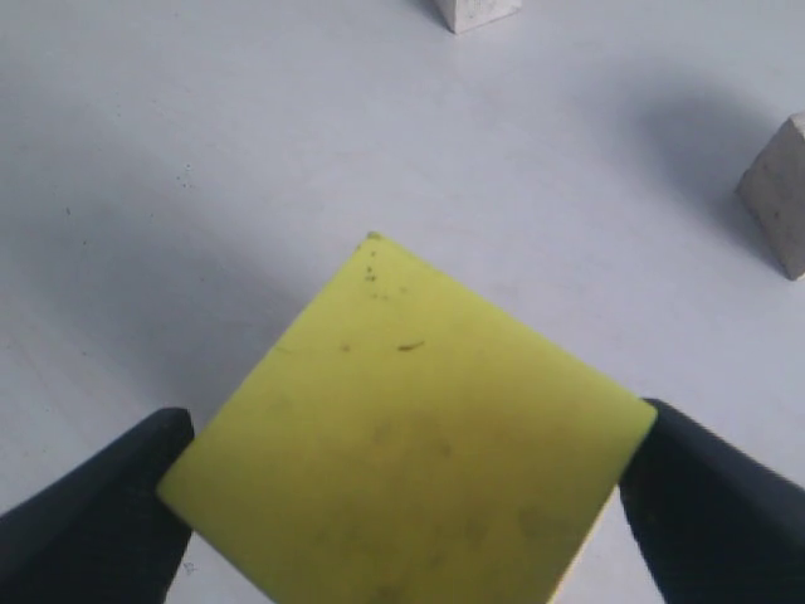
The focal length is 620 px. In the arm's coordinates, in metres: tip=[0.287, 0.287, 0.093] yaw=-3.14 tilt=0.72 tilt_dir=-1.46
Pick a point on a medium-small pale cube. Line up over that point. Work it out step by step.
Medium-small pale cube: pixel (772, 185)
Spot straight below the gripper: (408, 451)
Offset right in the image ~ 0.139 m
Offset up in the image ~ 0.115 m
Image right, in the arm's axes = (cos(yaw), sin(yaw)) = (cos(-3.14), sin(-3.14)) = (-1.000, -0.002)
Image up, in the arm's axes = (-sin(yaw), cos(yaw)) = (0.002, -1.000)
Move = offset right * image right + offset up * image up = 0.139 * (-1.000, -0.002) + 0.115 * (0.002, -1.000) = (-0.139, -0.115) m
New position = tip + move = (0.287, 0.287) + (-0.139, -0.115) = (0.148, 0.172) m
Length of the move = sqrt((-0.139)**2 + (-0.115)**2) = 0.180 m
Lined up before the move (within 0.02 m)? 0.180 >= 0.02, so no
